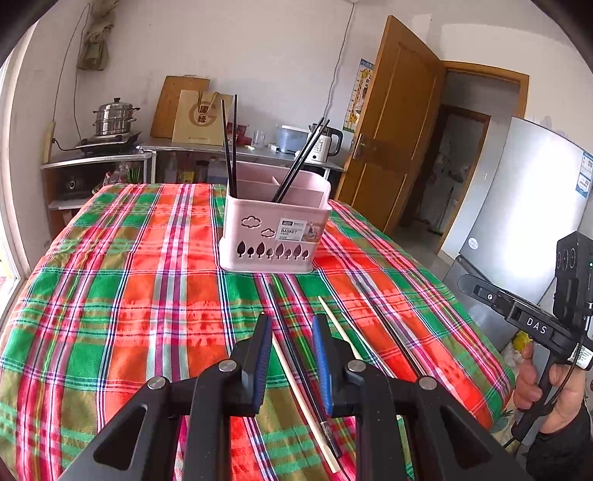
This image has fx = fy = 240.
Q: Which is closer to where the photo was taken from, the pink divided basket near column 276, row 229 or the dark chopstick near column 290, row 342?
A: It looks like the dark chopstick is nearer.
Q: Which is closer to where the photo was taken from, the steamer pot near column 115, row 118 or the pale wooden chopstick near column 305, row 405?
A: It looks like the pale wooden chopstick is nearer.
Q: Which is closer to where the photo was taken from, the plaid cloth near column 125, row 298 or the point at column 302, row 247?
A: It looks like the plaid cloth near column 125, row 298 is nearer.
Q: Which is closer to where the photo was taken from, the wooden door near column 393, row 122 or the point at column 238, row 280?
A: It looks like the point at column 238, row 280 is nearer.
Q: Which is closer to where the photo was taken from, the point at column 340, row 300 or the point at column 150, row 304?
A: It looks like the point at column 150, row 304 is nearer.
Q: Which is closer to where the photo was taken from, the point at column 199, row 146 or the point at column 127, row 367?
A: It looks like the point at column 127, row 367 is nearer.
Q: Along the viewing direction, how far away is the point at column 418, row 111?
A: It's 1450 millimeters away.
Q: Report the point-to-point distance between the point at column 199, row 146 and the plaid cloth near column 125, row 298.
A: Roughly 1126 millimeters.
